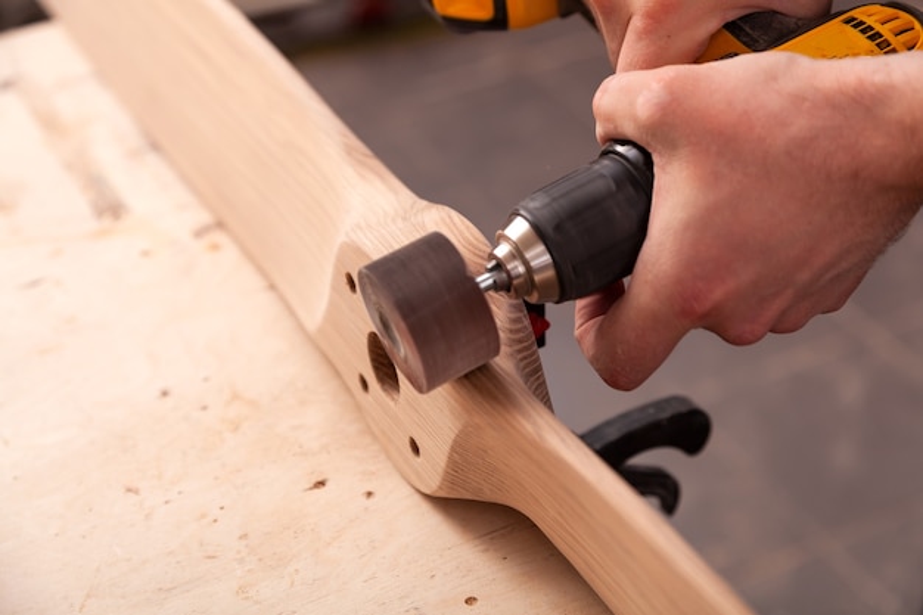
depth of the drill chuck located at (575,230) (centimeters)	49.1
deeper of the sanding drum located at (429,311) and the black clamp handle located at (648,437)	black clamp handle
closer to viewer point (168,207) vs the drilled hole in wood located at (382,366)	drilled hole in wood located at (382,366)
